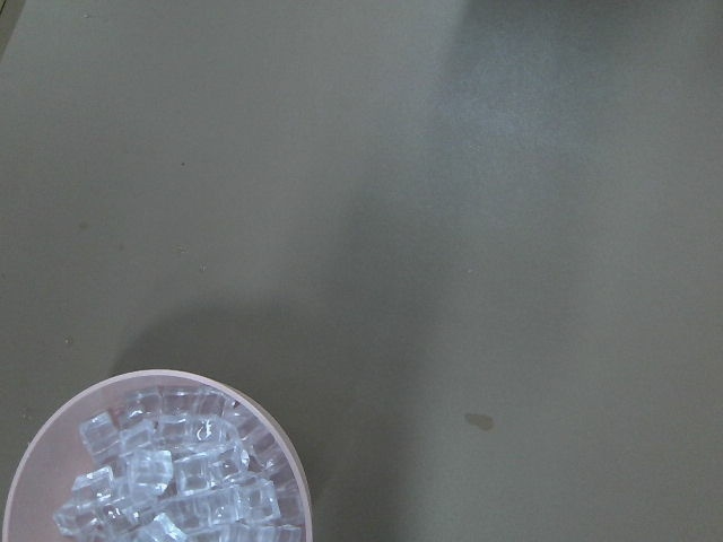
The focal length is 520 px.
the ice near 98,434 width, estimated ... 24 millimeters
